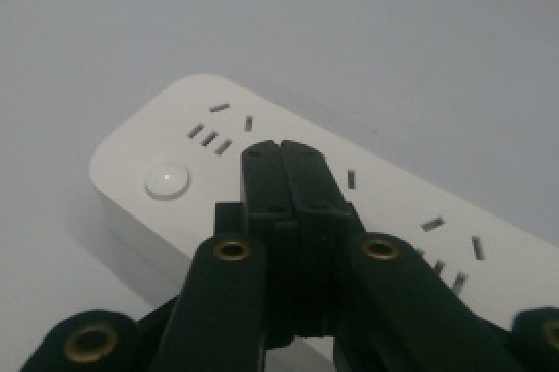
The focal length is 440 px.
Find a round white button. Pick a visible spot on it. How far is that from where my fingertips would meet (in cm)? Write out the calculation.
Where the fingertips would meet: at (264, 176), depth: about 11.2 cm
Round white button: at (167, 181), depth: about 14.7 cm
Ahead = object depth - fingertip depth = 14.7 - 11.2 = 3.5 cm
Right of the fingertips: about -2.9 cm
Down from the fingertips: about 0.4 cm
Straight-line distance = sqrt(ahead^2 + right^2 + down^2) = sqrt(3.5^2 + (-2.9)^2 + 0.4^2) = 4.6 cm
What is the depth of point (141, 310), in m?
0.154
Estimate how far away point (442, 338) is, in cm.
5.3
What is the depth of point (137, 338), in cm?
5.7
